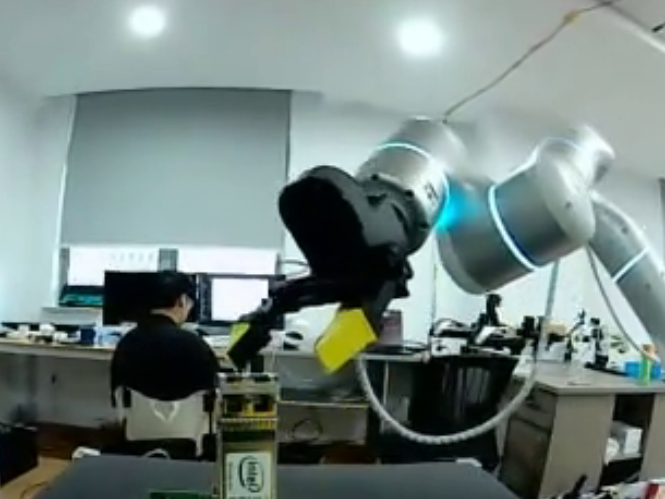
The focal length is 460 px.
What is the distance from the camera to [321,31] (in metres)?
2.47

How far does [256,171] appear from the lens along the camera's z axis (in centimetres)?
323.7

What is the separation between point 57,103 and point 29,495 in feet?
9.63

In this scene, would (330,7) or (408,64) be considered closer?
(330,7)

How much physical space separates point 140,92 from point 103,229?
1.12 metres

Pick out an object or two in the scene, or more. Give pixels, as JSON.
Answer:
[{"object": "optical module", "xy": [247, 458]}]

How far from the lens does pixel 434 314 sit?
322.4 cm

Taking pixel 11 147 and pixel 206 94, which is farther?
pixel 206 94

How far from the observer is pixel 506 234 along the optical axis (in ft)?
1.52

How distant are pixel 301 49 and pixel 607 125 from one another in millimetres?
2396

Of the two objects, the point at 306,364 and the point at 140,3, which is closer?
the point at 140,3

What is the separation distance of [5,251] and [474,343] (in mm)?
2977

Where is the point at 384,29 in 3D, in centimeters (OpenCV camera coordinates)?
(34.1, -126.4, 240.7)

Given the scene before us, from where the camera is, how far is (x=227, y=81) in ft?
10.29

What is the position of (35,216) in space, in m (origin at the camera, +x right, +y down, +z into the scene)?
(-2.215, -0.347, 2.981)

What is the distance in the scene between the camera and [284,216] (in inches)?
15.65

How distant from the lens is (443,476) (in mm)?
661

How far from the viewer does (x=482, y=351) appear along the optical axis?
214.1 cm
